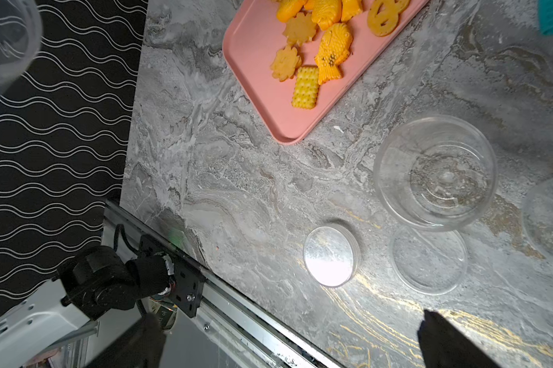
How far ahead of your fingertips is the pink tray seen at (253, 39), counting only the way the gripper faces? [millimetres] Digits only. 371
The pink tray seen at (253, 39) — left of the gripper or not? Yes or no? Yes.
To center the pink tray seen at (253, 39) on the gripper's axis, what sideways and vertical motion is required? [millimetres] left: 62 / up: 85
